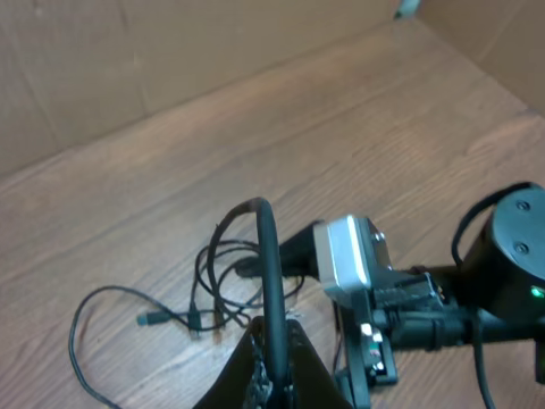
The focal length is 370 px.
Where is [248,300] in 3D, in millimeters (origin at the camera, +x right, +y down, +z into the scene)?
(-34, 135, 520)

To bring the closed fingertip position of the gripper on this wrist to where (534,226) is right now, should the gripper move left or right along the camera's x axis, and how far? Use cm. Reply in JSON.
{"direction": "right", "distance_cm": 13.6}

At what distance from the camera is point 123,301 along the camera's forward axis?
49.8cm

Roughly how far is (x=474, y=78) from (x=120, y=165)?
31.46 inches

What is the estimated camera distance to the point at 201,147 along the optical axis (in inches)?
25.43

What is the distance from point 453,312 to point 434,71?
0.765 meters

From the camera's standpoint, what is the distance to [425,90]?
807 mm

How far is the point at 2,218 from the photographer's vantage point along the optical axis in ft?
1.751

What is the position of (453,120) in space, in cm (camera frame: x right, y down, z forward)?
(38.5, -17.7, 77.1)

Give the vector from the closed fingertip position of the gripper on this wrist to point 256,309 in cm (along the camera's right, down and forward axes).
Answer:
(-2.4, 11.3, 42.0)

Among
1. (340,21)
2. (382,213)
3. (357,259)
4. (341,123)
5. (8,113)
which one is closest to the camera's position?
(357,259)

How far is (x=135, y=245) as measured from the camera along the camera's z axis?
1.772 feet

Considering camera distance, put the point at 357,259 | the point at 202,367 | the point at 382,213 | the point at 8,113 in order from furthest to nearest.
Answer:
the point at 382,213 → the point at 8,113 → the point at 202,367 → the point at 357,259

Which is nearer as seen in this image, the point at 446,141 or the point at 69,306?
the point at 69,306

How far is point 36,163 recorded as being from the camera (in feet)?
1.926

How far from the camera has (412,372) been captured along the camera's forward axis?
0.502m

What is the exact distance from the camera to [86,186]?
0.578m

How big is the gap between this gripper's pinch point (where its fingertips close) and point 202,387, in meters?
0.422

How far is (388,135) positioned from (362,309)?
0.589 m

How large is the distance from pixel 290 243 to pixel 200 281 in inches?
11.03

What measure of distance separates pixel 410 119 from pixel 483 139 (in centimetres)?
16.0

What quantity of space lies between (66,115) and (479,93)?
0.840 meters

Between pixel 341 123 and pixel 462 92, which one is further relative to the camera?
pixel 462 92

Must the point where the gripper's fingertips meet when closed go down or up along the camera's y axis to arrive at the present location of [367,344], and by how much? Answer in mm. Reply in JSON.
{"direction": "down", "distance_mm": 52}

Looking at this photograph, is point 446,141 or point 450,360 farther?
point 446,141

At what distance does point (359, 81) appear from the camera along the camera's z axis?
2.596ft

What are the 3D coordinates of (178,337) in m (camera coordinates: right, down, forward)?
(-0.122, 0.175, 0.484)
